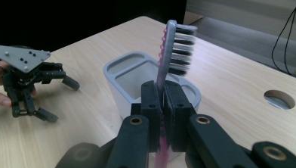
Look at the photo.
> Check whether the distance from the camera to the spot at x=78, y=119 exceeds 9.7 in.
yes
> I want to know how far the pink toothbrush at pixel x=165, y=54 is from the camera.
approximately 3.6 in
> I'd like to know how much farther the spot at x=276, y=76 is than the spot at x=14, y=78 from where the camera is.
approximately 2.8 in
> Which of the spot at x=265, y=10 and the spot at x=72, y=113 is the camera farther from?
the spot at x=265, y=10
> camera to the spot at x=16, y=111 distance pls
approximately 11.0 in
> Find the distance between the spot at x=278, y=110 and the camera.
approximately 12.0 in
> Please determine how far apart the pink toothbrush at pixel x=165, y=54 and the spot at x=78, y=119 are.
approximately 11.7 in
